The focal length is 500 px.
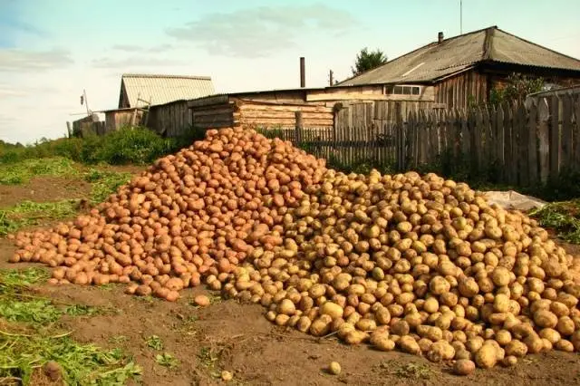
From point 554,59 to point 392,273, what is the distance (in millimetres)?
23796

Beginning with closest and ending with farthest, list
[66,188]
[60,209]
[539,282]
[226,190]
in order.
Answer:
[539,282], [226,190], [60,209], [66,188]

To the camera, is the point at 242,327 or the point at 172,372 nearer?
the point at 172,372

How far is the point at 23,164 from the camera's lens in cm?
1730

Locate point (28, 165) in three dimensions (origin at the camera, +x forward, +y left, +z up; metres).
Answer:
(16.53, 8.62, 0.91)

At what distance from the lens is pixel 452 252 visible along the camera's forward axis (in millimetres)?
4477

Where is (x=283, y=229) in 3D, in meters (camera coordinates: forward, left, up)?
(5.95, 0.08, -0.44)

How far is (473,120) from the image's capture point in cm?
979

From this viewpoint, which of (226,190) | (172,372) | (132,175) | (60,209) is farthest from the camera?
(132,175)

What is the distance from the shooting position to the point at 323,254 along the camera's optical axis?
4.93 meters

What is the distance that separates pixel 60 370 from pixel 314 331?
194 cm

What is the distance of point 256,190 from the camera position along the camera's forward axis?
6602mm

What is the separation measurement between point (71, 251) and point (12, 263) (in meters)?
0.71

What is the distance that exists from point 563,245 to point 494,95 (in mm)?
14638

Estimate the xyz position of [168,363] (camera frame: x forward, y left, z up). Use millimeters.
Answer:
(3576, 869, -1218)

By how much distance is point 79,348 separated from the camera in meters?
3.42

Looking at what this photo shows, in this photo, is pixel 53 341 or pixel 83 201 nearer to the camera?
pixel 53 341

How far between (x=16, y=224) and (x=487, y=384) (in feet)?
23.9

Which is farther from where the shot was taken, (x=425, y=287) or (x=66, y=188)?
(x=66, y=188)

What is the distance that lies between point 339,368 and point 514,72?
20131mm

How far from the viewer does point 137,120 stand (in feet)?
80.3

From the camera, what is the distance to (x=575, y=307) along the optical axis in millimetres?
3980

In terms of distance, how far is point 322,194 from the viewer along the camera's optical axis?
6172mm
